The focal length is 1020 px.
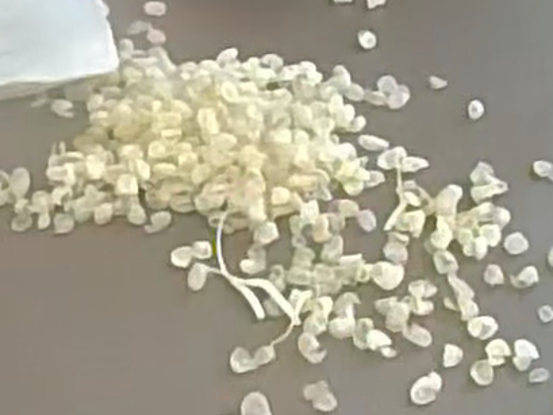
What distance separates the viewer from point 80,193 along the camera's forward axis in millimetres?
414

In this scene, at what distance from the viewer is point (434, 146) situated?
0.439 metres

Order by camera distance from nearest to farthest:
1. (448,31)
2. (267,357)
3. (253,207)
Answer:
(267,357)
(253,207)
(448,31)

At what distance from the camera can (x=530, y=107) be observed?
17.95 inches

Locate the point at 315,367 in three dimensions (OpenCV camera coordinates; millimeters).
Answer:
(14, 57, 363)

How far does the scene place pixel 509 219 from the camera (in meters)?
0.405

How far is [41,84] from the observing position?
1.498 feet

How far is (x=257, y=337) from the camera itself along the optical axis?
1.213 feet

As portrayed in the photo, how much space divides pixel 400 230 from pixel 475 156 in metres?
0.055

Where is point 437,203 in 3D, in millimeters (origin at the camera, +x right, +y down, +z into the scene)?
(65, -2, 411)

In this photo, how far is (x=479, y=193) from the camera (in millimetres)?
417

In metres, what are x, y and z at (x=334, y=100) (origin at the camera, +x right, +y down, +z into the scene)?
(0.026, -0.048, 0.453)

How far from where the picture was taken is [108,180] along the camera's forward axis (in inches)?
16.42

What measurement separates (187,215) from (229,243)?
0.072 feet

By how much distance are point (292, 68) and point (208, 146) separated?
72mm

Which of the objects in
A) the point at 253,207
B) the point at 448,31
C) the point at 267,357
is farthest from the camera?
the point at 448,31

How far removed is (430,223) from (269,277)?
70 mm

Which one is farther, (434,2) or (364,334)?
(434,2)

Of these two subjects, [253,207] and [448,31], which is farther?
[448,31]

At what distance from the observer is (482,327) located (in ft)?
1.220

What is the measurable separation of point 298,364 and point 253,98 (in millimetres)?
136

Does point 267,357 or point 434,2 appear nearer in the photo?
point 267,357

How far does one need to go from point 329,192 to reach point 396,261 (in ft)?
0.144
